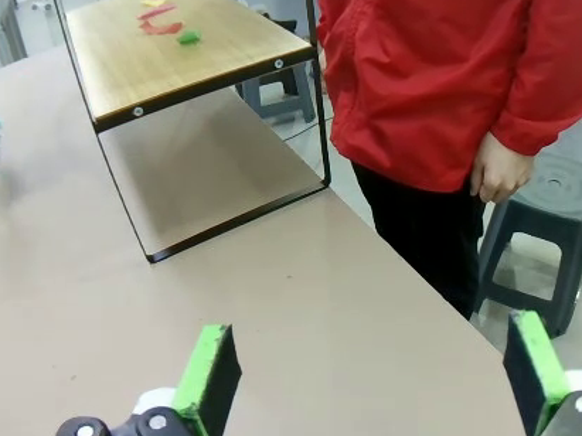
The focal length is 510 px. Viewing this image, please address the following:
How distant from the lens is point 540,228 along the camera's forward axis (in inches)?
44.66

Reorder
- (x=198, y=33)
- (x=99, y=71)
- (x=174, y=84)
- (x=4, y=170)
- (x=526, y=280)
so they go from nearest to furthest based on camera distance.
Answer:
(x=174, y=84), (x=99, y=71), (x=198, y=33), (x=4, y=170), (x=526, y=280)

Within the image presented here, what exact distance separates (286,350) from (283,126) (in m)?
2.04

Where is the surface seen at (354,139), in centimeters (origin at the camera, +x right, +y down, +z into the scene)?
(8.7, -10.9, 69.4)

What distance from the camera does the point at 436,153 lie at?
606 millimetres

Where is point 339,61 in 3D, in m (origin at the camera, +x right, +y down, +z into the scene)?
(0.063, -0.213, 0.668)

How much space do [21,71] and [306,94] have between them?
1561 millimetres

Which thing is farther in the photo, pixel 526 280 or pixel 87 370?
pixel 526 280

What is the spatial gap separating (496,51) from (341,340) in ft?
1.13

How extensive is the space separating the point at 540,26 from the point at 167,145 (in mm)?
475

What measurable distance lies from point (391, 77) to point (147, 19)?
307mm

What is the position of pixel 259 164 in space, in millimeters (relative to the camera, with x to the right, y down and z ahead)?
(-37, -62, 597)

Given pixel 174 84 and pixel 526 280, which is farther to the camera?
pixel 526 280

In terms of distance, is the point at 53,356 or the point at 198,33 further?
the point at 198,33

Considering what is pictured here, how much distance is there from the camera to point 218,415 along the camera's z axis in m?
0.12

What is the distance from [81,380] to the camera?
0.40m

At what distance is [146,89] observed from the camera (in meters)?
0.41

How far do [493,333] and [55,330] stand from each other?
46.72 inches

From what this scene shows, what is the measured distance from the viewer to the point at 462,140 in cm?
57.9

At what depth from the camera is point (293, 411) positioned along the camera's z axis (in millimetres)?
358

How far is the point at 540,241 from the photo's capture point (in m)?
1.51

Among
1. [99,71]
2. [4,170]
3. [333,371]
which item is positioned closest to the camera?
[333,371]

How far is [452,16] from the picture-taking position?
1.630 feet
